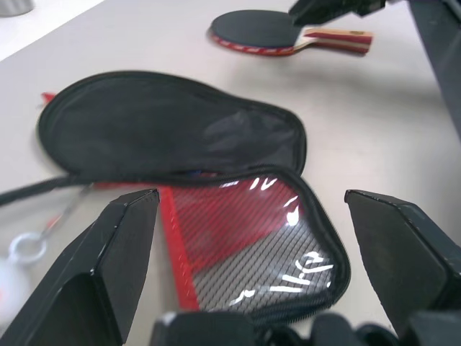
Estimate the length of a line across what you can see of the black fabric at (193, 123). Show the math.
Real size ~ 26.4 cm
Edge pixels: (39, 123), (301, 123)
Size in pixels = 301 - 39 = 262 px
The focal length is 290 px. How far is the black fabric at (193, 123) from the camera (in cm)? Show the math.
Distance = focal length * real size / size in pixels = 290 * 26.4 / 262 = 29.2 cm
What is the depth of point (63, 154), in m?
0.255
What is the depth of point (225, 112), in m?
0.296
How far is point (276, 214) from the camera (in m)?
0.216
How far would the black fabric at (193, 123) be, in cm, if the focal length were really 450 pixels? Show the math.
Distance = focal length * real size / size in pixels = 450 * 26.4 / 262 = 45.3 cm
